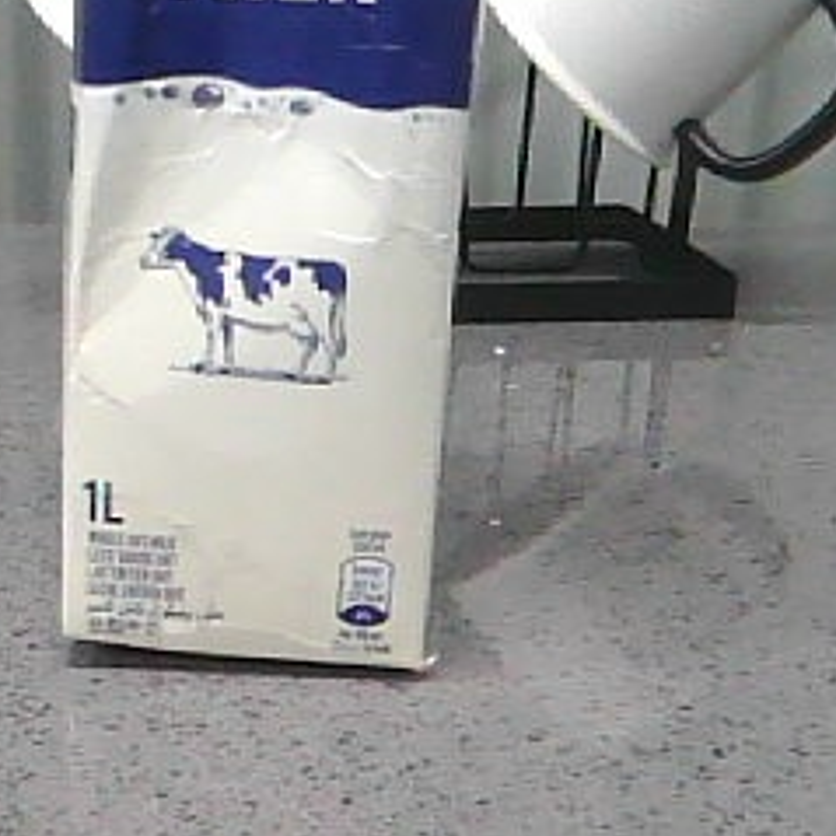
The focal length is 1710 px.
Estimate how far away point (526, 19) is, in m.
0.548
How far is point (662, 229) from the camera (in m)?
0.671
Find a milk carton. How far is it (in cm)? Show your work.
Location: (281, 12)
Opposite edges: (68, 241), (452, 267)
Span in the image = √((452 - 68)² + (267 - 241)²) = 385 px
Physical span ≈ 7.1 cm
Depth = focal length · physical span / span in the image = 1710 · 7.1 / 385 = 31.5 cm
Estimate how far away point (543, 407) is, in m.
0.512
